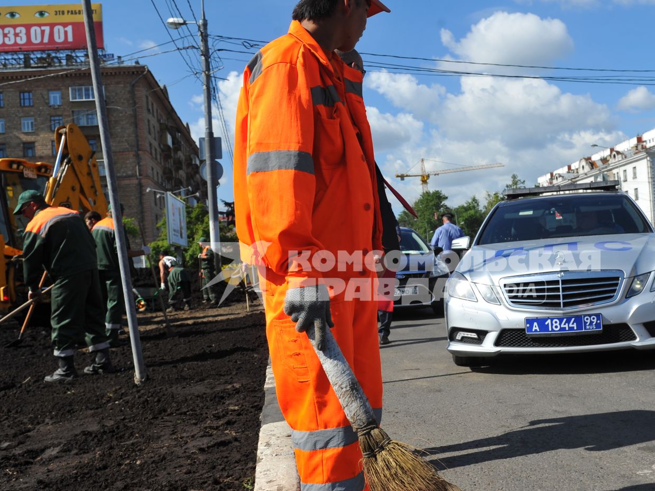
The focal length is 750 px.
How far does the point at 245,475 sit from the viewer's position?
3.60 meters

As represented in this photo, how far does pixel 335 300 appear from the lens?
237 cm

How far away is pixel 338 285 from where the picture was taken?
7.81ft

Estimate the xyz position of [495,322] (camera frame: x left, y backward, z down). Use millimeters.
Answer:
(-1346, -5891, 618)

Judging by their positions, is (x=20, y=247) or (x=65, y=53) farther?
(x=65, y=53)

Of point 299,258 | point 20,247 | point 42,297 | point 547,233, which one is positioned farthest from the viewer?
point 20,247

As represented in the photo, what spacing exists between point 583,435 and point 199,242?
24.6m

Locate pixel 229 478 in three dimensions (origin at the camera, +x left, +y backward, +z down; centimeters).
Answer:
(46, -358, 111)

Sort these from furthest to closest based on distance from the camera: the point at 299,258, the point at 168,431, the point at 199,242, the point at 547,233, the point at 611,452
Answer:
1. the point at 199,242
2. the point at 547,233
3. the point at 168,431
4. the point at 611,452
5. the point at 299,258

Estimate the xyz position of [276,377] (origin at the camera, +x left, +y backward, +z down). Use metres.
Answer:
(0.16, -2.41, 0.42)

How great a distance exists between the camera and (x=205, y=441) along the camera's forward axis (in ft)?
14.6

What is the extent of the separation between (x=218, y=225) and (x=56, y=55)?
188ft

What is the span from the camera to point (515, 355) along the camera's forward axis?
660 cm

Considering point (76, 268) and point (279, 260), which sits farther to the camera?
point (76, 268)

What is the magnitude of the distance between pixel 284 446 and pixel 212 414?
1.71m

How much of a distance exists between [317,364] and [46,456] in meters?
2.85

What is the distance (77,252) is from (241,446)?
170 inches

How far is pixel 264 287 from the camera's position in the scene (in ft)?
7.95

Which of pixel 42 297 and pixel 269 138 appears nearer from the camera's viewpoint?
pixel 269 138

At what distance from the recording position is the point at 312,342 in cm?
225

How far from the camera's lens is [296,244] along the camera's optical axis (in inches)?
89.7

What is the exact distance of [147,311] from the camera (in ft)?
60.2

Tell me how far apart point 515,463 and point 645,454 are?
650 millimetres
